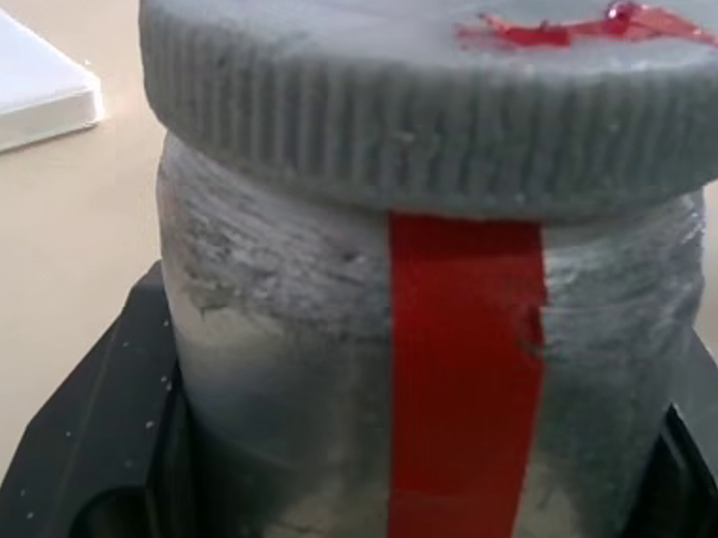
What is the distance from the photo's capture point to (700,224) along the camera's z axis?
6.2 cm

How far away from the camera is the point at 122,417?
6.2 centimetres

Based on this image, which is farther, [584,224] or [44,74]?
[44,74]

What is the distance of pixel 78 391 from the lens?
0.065 metres

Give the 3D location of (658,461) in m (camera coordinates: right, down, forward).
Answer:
(0.025, 0.016, 0.065)

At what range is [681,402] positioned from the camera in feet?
0.218

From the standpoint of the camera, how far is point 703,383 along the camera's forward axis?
6.9 cm

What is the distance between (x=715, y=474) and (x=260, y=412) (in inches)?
1.42

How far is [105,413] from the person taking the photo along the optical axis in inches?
2.47

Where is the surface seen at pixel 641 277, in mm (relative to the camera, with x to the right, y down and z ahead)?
(21, 1, 58)

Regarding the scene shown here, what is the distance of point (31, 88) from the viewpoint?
41.8 centimetres

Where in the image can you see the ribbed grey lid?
[451,48]

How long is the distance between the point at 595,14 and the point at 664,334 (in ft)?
0.085

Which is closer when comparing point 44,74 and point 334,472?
point 334,472

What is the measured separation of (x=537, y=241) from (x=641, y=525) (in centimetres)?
2.9

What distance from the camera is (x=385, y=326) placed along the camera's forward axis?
0.054 m

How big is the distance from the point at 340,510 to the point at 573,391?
0.80 inches
